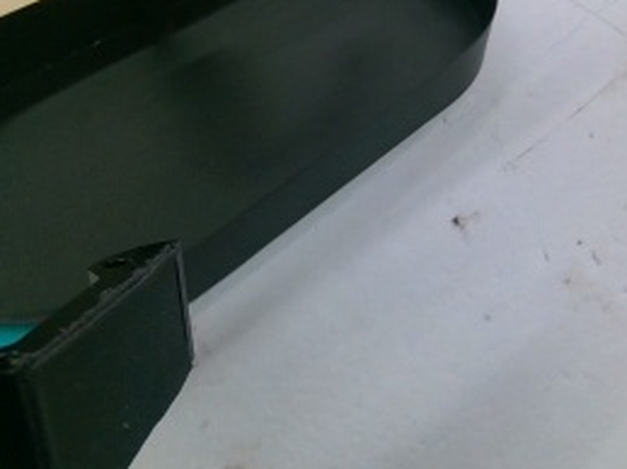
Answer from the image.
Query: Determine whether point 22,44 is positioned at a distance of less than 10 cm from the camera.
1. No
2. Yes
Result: 1.
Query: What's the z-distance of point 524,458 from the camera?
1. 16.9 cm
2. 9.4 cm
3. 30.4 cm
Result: 1.
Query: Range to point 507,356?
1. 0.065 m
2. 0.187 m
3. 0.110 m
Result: 2.
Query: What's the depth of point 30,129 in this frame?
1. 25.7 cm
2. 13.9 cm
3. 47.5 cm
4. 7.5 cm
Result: 1.
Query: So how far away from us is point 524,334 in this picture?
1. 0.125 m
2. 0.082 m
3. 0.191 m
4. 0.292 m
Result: 3.
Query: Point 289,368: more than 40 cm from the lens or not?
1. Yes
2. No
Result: 2.
